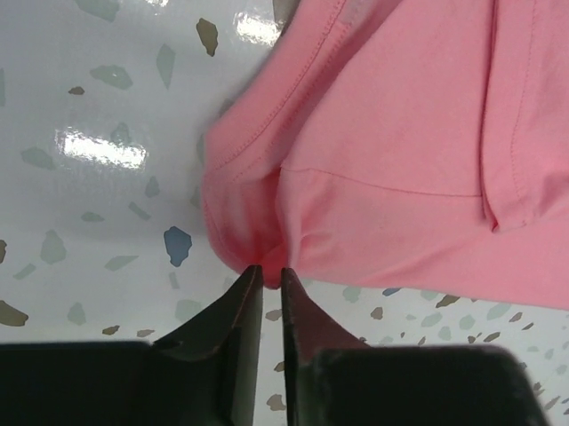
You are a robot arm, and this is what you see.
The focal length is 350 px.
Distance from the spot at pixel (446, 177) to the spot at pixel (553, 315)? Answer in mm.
The distance is about 182 mm.
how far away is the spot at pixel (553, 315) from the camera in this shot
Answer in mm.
That's 265 mm.
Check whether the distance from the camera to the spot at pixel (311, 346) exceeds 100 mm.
No
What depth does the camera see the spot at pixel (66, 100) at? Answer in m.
Looks like 0.127 m.
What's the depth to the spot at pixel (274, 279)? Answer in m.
Its depth is about 0.163 m.
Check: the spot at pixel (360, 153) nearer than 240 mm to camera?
Yes
